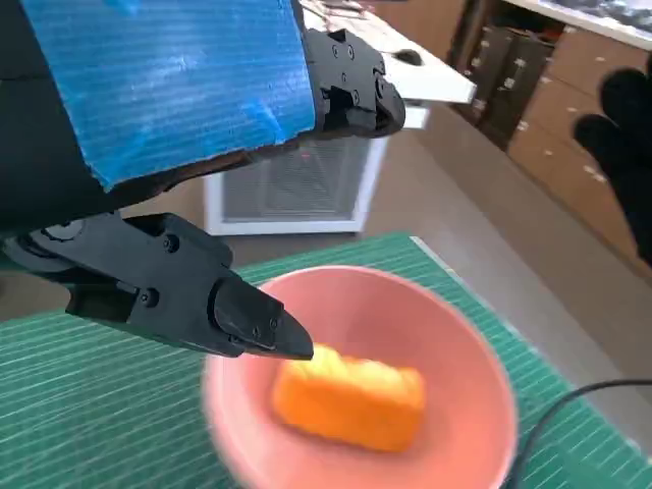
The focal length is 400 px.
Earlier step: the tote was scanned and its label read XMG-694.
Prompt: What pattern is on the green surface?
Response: Thin, light parallel lines

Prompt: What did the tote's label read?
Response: The tote's label read XMG-694.

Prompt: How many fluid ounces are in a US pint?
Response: 16 fluid ounces

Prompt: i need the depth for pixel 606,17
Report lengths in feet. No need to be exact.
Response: 7 ft.

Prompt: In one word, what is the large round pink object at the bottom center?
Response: Bowl

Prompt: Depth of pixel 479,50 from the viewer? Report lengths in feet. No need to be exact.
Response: 10 ft.

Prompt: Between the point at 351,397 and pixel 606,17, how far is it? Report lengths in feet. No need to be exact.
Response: 9 ft.

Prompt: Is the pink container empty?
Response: No, there is an orange object inside it.

